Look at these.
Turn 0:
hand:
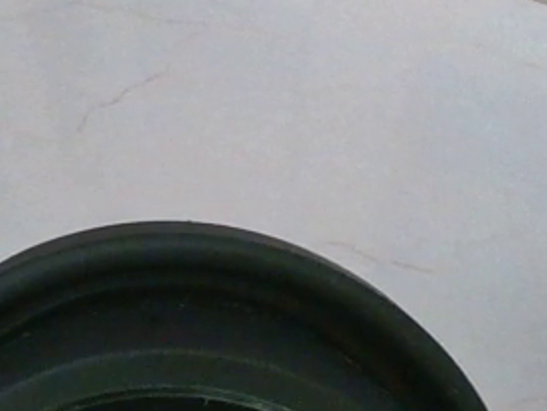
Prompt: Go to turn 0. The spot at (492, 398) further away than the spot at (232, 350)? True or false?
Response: true

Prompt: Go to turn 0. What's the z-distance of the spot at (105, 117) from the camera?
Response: approx. 24.3 inches

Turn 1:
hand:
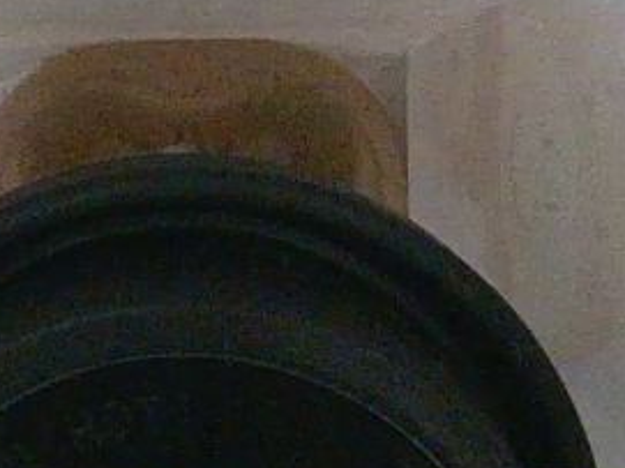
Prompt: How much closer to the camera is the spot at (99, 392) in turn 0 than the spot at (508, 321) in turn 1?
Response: 0.8 inches

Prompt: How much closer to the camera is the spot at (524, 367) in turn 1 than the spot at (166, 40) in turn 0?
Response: 22.5 inches

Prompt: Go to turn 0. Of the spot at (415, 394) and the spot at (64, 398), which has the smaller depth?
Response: the spot at (64, 398)

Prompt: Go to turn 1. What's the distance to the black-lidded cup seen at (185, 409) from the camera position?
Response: approx. 3.0 inches

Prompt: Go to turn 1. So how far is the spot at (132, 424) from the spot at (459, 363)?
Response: approx. 1.3 inches

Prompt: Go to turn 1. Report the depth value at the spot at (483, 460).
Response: approx. 3.2 inches

